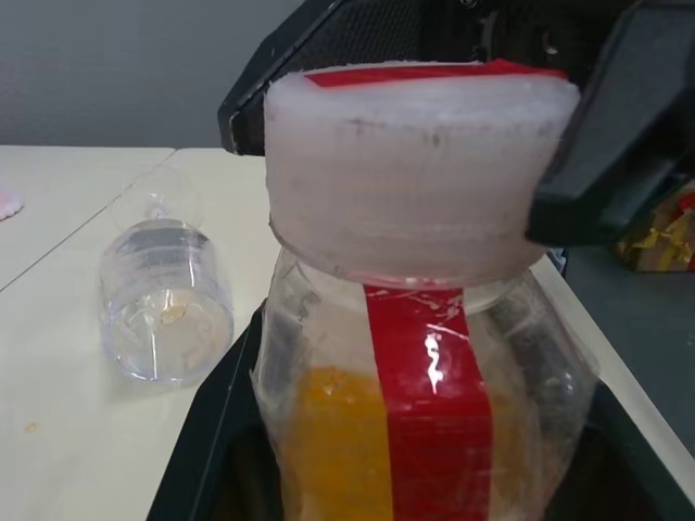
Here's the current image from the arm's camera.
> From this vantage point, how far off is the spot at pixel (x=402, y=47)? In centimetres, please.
approx. 8.5 cm
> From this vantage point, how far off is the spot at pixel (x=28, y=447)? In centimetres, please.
approx. 19.3 cm
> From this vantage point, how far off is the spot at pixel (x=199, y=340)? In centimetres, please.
approx. 23.9 cm
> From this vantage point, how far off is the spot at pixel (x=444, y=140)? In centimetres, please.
approx. 6.0 cm
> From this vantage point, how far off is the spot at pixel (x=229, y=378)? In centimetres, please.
approx. 6.8 cm
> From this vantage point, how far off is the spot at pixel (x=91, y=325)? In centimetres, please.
approx. 26.5 cm
